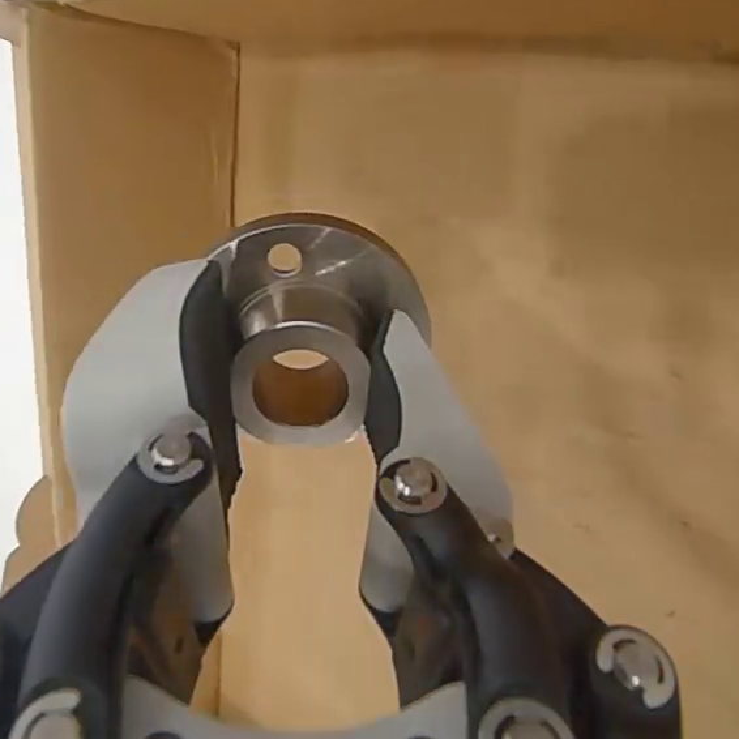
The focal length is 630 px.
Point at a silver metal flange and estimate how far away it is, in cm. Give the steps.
Location: (310, 285)
Endpoints: (308, 215), (342, 441)
Size in pixels = sqrt((342 - 308)**2 + (441 - 215)**2) = 229 px
Actual size ~ 4.5 cm
Distance = focal length * actual size / size in pixels = 630 * 4.5 / 229 = 12.4 cm
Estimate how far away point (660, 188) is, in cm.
13.5
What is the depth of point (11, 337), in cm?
165.1
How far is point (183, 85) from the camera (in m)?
0.185
